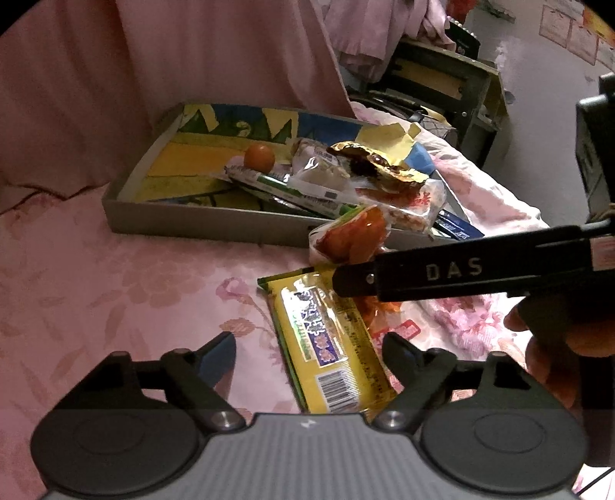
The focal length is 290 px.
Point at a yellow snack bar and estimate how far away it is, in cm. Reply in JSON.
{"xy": [336, 372], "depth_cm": 14.9}
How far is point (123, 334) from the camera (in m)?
0.142
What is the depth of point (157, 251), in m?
0.197
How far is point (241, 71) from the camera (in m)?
0.342
